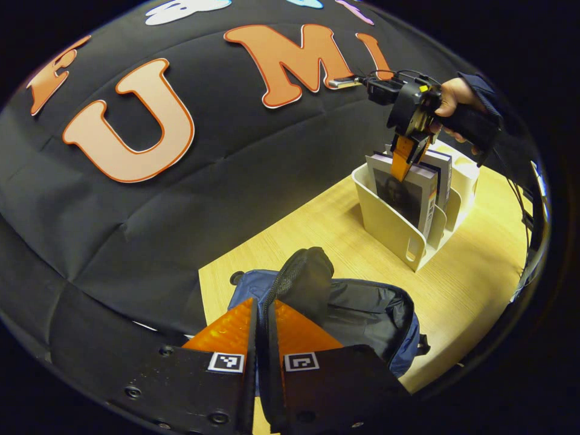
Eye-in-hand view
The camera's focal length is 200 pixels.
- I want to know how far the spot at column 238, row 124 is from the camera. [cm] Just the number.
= 43.2
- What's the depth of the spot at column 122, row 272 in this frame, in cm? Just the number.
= 39.4
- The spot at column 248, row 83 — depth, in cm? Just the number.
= 36.6
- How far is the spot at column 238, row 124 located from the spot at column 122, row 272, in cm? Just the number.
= 59.6
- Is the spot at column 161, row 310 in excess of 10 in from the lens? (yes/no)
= yes
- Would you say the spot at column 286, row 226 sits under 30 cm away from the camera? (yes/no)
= no
